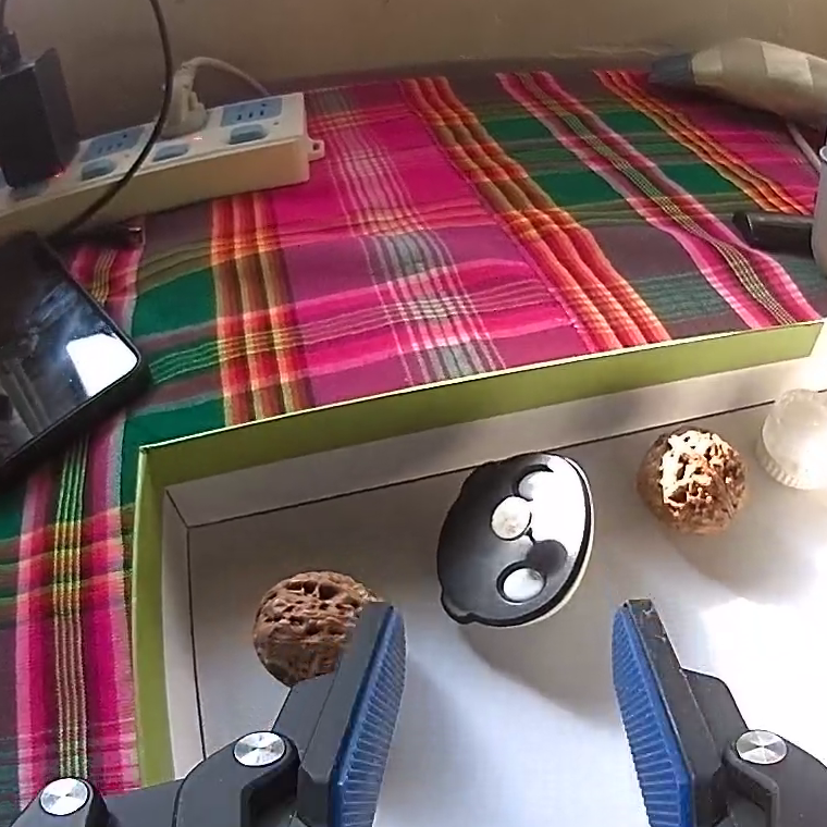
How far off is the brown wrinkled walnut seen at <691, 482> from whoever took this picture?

About 16.9 cm.

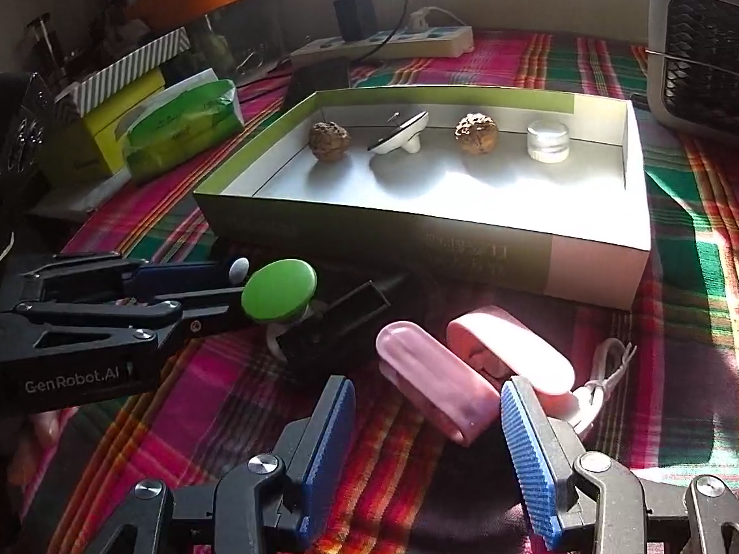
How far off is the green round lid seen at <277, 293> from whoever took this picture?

About 15.0 cm.

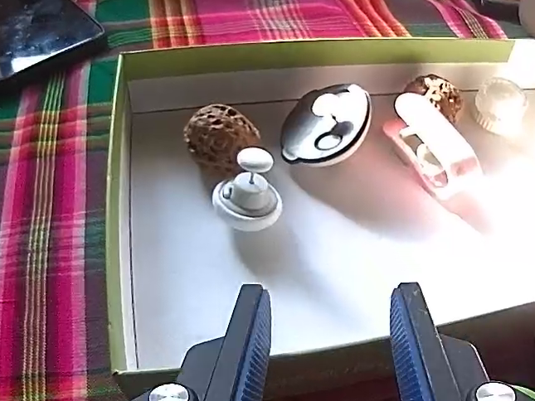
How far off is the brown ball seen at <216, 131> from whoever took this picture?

About 19.3 cm.

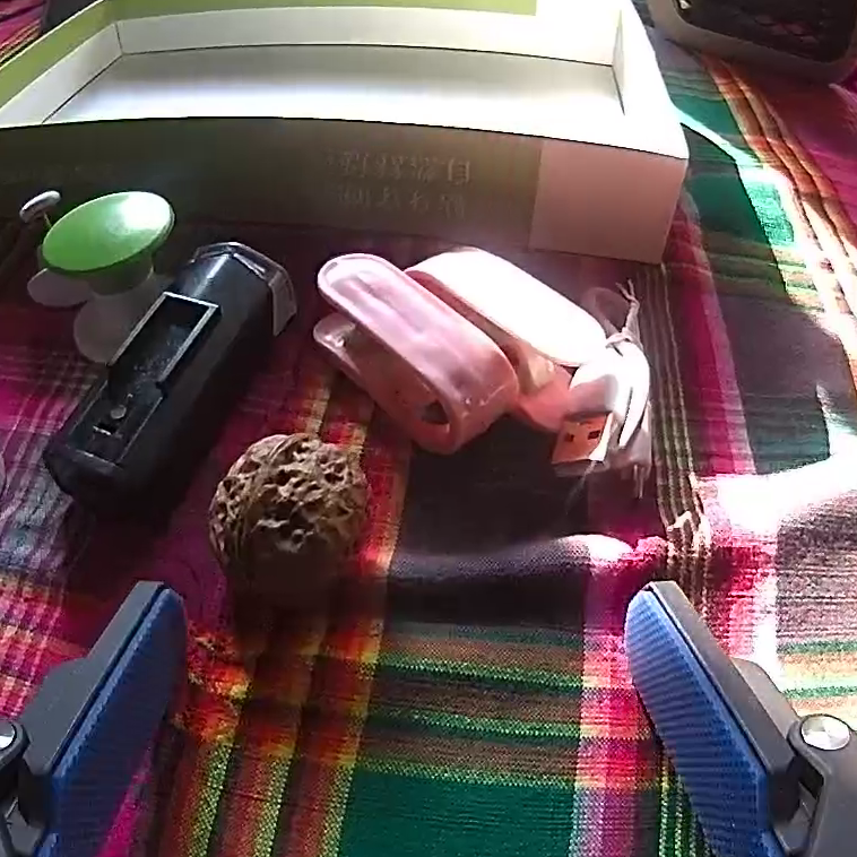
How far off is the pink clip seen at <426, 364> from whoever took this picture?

About 13.2 cm.

